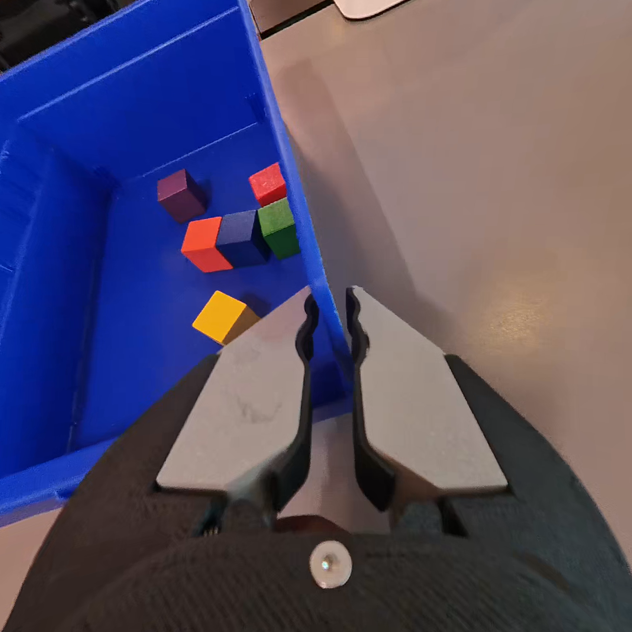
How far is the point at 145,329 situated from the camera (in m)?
0.251

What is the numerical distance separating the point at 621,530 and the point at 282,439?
14.2cm

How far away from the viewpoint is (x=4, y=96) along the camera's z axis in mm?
268

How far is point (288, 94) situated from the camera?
0.330 metres

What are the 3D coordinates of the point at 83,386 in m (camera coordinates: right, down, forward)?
(-0.157, 0.048, 0.246)

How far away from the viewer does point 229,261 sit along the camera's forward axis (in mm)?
239

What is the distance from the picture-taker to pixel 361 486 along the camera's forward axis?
3.05 inches

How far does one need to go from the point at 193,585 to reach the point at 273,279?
19.3 centimetres

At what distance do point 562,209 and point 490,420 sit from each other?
0.562 feet

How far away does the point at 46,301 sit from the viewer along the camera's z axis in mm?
250

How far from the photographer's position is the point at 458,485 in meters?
0.062

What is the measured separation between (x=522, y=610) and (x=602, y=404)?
0.138 meters

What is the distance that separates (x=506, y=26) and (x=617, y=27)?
7.6 cm

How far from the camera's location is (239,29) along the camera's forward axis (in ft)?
0.854

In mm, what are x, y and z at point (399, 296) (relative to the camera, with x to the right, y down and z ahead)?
(49, -11, 198)

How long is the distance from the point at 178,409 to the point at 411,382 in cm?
5.5

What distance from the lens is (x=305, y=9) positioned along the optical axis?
396 millimetres

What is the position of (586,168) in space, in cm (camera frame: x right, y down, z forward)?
(15.7, -8.5, 19.4)
